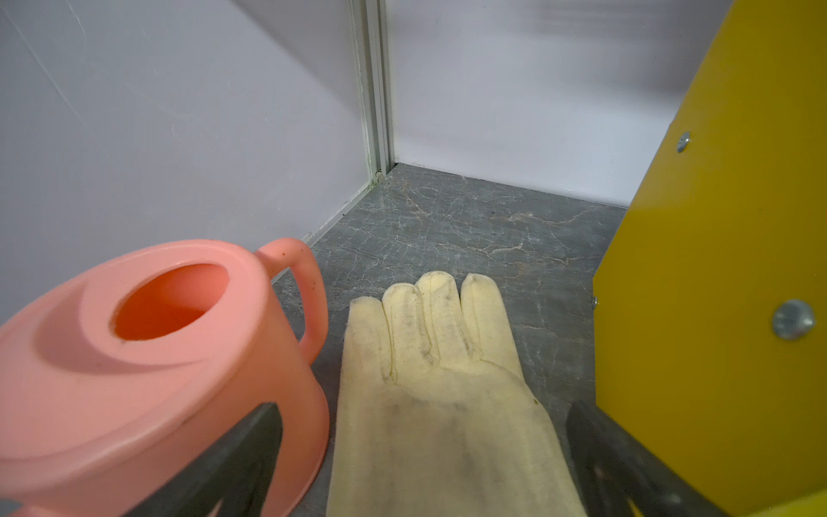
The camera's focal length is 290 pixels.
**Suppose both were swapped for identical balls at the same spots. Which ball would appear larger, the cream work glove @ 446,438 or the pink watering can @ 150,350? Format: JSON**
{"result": "the pink watering can"}

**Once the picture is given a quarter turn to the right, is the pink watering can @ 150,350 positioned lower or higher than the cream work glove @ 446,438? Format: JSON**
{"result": "higher"}

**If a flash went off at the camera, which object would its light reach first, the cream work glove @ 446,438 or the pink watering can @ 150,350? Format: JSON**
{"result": "the pink watering can"}

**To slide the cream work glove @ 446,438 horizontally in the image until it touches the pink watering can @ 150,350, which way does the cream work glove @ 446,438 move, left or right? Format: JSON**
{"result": "left"}

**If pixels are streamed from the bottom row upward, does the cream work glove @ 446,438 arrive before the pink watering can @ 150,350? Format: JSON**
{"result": "yes"}

